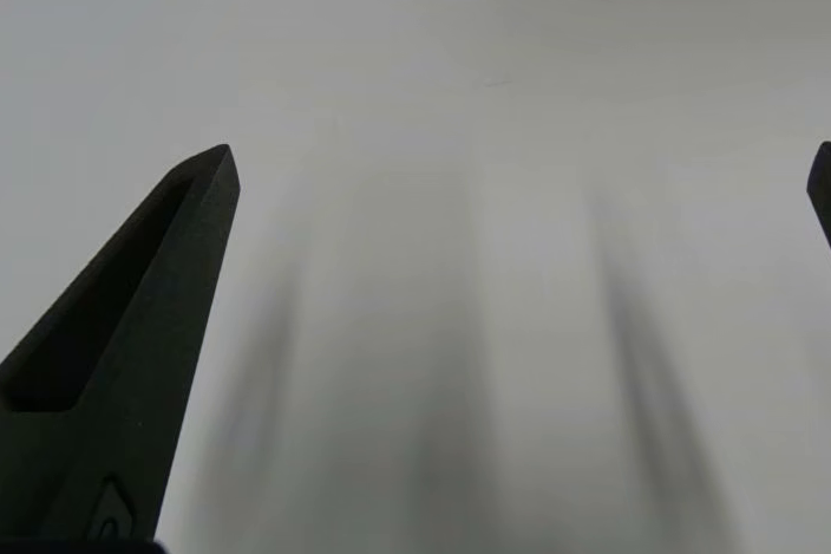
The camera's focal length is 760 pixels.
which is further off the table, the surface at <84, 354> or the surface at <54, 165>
the surface at <84, 354>

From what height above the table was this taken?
0.185 m

